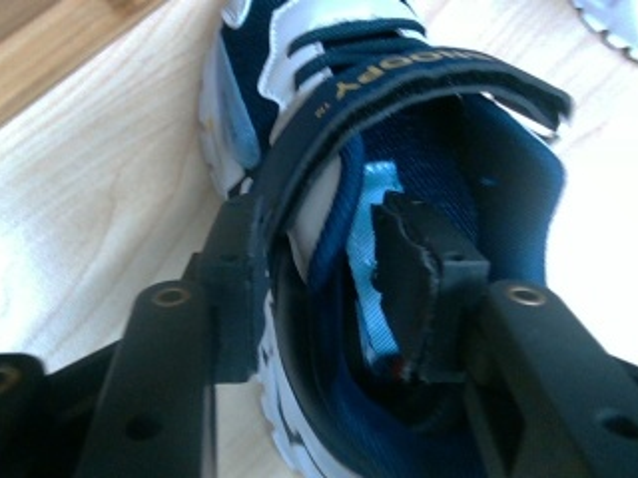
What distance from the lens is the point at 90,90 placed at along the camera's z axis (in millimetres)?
174

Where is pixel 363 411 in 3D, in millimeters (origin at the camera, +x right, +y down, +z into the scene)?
(10, 40, 101)

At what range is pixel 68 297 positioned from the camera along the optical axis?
0.161 metres

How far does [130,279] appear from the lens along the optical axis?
0.166 m

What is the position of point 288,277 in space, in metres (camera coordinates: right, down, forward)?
(-0.008, 0.010, 0.108)

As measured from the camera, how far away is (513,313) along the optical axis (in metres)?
0.074

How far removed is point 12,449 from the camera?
0.168 ft

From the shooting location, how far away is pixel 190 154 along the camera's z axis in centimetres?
17.9

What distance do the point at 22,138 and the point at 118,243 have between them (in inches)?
2.28

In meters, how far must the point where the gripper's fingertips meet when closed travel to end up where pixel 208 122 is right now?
0.085

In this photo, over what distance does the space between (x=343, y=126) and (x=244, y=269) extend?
0.041 m

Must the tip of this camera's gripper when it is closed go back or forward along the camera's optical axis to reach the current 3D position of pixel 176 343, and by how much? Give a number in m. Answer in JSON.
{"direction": "back", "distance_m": 0.044}

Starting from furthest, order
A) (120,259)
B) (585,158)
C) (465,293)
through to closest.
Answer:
(585,158) > (120,259) > (465,293)

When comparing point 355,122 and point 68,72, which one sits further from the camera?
point 68,72

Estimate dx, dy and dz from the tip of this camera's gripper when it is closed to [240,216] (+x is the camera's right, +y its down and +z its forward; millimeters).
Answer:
(-16, 0, -13)

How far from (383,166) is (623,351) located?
0.517ft

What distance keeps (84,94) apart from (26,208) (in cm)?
5.2

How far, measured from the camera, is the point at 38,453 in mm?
58

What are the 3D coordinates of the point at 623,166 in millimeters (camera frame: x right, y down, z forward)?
(149, -36, 220)

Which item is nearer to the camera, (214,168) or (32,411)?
(32,411)

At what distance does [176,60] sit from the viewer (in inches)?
7.24

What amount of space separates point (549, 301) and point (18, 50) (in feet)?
0.654

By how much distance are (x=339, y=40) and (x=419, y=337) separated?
89 mm

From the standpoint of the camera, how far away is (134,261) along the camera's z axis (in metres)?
0.168

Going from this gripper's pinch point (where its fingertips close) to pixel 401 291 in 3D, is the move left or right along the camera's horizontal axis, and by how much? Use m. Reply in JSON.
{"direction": "right", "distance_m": 0.020}

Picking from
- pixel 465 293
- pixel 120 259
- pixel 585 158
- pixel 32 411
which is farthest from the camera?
pixel 585 158

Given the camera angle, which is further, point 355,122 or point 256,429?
point 256,429
